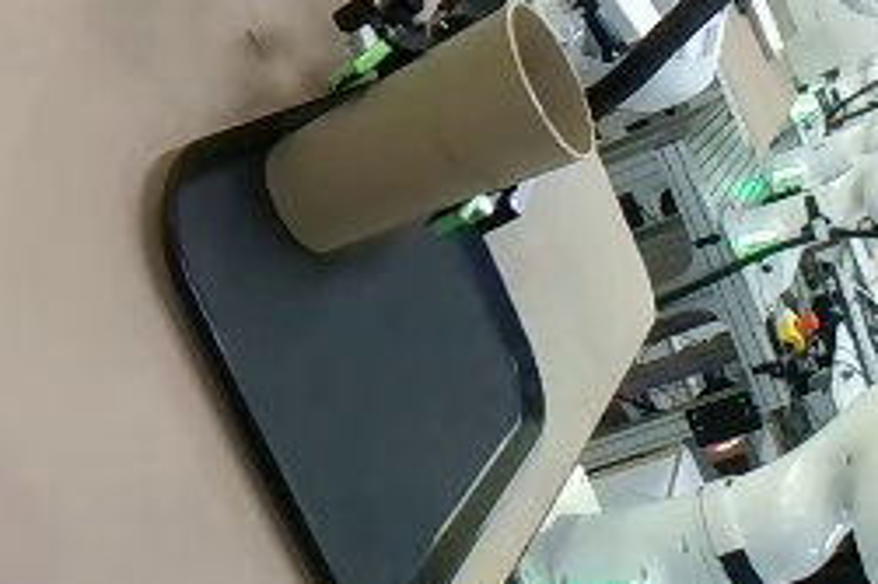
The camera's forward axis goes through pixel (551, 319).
1. Camera-frame coordinates of the brown-tan cup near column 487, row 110 (x right, y down, z forward), in mm?
(-30, -100, 602)
